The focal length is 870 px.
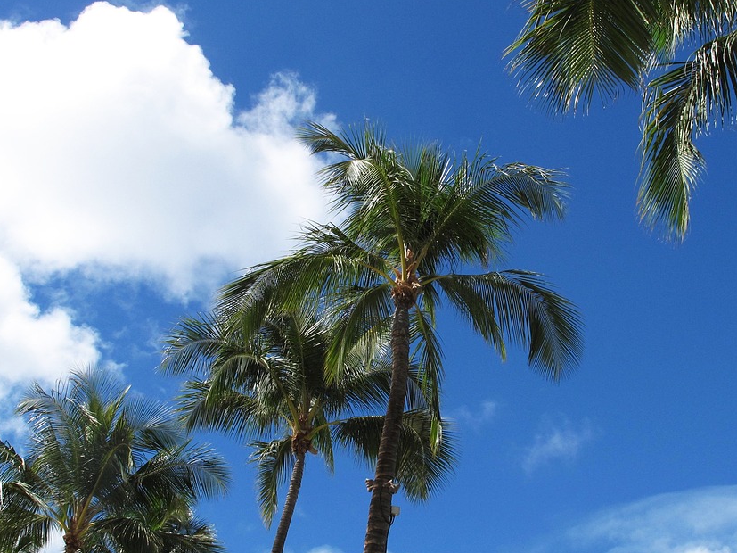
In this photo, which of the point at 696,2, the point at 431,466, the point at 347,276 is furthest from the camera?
the point at 431,466

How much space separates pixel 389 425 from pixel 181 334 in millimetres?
8144

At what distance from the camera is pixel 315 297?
13559mm

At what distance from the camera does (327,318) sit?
1424 centimetres

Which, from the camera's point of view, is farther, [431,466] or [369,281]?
[431,466]

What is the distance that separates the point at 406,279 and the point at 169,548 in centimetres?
1399

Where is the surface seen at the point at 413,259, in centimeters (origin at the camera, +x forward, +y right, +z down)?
(1324, 68, -26)

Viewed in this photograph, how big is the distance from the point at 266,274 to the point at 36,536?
12.0 m

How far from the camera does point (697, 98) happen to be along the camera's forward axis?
30.7ft

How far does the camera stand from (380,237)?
13.8 metres

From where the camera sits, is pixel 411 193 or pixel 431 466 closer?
pixel 411 193

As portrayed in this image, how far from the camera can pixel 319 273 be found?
1340cm

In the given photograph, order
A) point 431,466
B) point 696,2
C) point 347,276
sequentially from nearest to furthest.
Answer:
point 696,2 < point 347,276 < point 431,466

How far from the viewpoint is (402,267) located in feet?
43.1

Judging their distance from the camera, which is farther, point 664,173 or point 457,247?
point 457,247

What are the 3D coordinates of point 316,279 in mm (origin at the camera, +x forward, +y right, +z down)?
(13405, -794, 50)

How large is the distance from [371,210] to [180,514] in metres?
13.6

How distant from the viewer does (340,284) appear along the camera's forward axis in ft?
44.5

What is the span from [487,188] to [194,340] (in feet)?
26.5

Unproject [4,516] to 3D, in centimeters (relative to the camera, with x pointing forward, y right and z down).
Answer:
(2053, -853, 564)

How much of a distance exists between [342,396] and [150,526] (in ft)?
21.0

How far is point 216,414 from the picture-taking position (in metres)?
19.7

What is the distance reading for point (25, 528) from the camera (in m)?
21.0
